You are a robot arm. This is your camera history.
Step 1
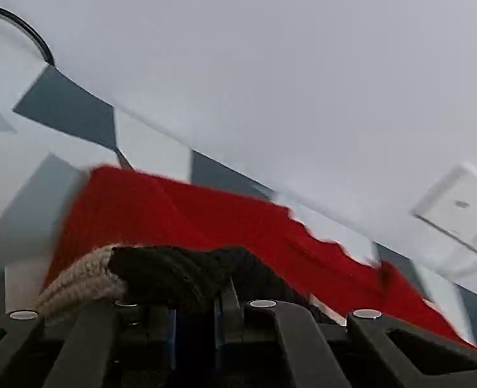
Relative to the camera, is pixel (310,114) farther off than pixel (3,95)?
Yes
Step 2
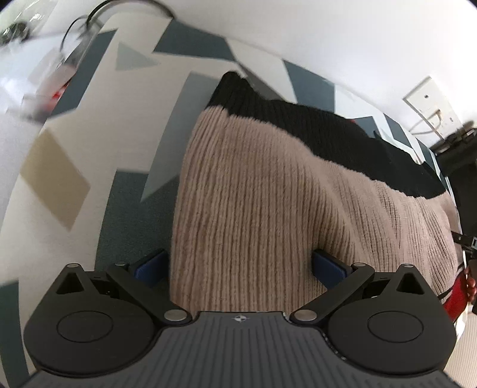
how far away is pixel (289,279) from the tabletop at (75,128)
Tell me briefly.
Somewhere around 21.0 cm.
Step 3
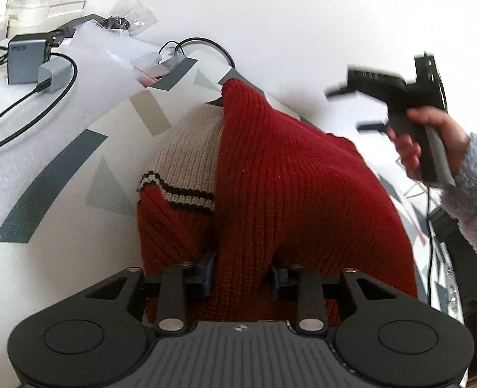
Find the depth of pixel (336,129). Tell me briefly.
Somewhere near 56.1 cm.
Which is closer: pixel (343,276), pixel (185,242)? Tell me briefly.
Should be pixel (343,276).
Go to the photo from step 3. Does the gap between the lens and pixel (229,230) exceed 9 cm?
Yes
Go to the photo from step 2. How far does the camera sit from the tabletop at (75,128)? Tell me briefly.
15.0 cm from the camera.
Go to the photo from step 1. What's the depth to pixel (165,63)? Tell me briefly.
49.0 cm or so.
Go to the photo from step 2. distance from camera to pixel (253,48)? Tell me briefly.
The camera is 31.0 cm from pixel (253,48).
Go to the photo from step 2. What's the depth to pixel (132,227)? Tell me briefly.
It's about 14.4 cm away.
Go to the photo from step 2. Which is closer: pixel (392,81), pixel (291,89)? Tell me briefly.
The closer one is pixel (291,89).
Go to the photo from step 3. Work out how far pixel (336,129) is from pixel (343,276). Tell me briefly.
Somewhere around 55.3 cm.
